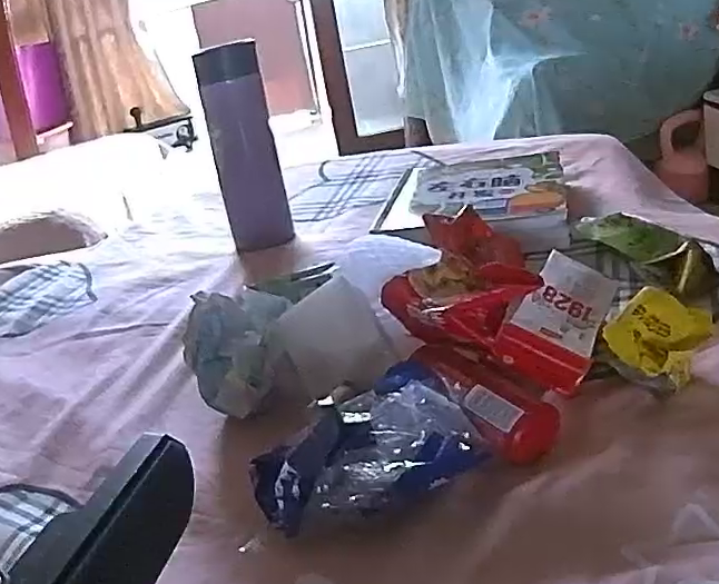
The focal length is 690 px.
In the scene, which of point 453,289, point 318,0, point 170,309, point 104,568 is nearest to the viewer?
point 104,568

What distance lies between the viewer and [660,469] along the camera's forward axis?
281mm

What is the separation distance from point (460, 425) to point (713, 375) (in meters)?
0.152

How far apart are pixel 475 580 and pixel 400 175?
1.794 feet

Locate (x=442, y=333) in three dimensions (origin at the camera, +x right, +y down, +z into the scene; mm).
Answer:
(43, 22, 360)

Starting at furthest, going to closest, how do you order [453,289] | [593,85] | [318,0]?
[318,0] → [593,85] → [453,289]

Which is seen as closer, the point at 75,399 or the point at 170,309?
the point at 75,399

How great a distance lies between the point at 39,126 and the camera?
337.3cm

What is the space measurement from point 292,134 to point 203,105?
2.954m

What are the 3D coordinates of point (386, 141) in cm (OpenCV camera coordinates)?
(10.4, -60.3, 271.9)

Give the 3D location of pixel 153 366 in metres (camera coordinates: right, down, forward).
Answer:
(-0.148, 0.054, 0.472)

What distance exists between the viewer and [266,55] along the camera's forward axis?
12.219ft

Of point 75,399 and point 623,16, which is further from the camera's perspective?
point 623,16

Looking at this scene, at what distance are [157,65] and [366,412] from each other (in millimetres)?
3840

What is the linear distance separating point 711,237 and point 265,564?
38.7 centimetres

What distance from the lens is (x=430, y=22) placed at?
7.195 ft

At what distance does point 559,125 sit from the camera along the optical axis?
63.18 inches

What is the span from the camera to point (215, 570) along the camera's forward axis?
11.32 inches

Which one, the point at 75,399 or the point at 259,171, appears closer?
the point at 75,399

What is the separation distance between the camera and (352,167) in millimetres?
807

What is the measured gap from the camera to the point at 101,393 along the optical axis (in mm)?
452

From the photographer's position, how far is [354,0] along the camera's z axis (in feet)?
8.263

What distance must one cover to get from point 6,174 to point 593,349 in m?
2.248
